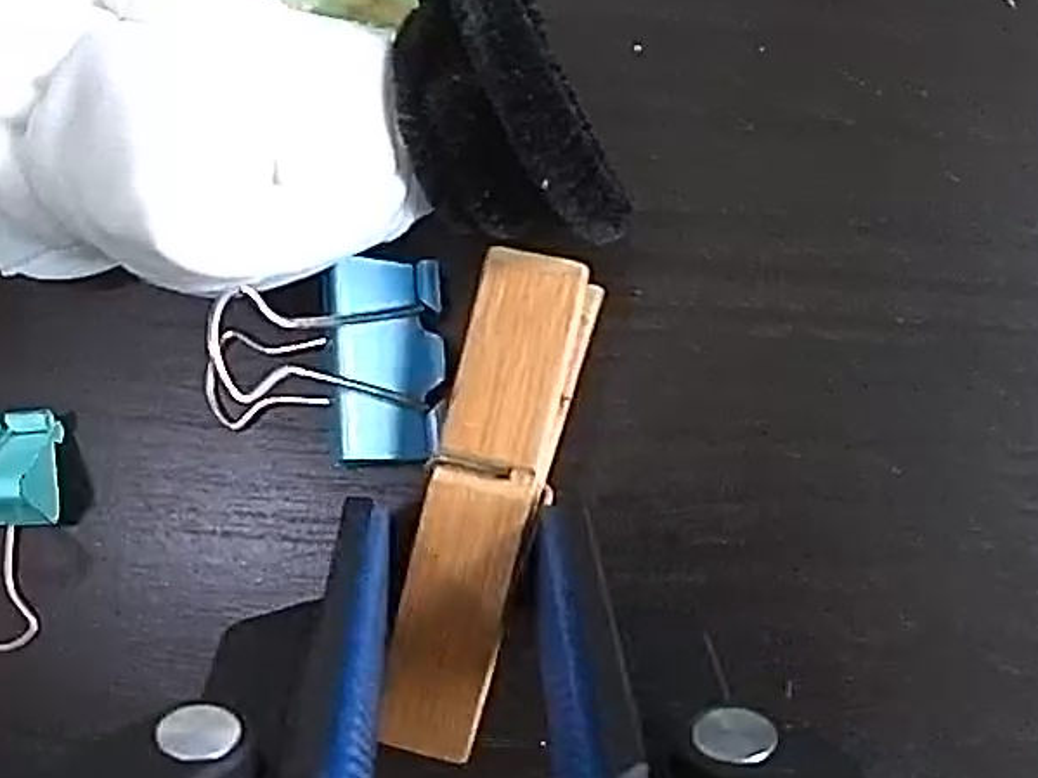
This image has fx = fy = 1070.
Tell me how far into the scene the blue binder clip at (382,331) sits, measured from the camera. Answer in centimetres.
13.0 cm.
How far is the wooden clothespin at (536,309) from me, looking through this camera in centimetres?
12.4 cm.
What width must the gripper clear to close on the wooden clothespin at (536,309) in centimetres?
1.2 cm.
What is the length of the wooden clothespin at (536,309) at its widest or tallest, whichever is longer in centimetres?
6.1 cm.
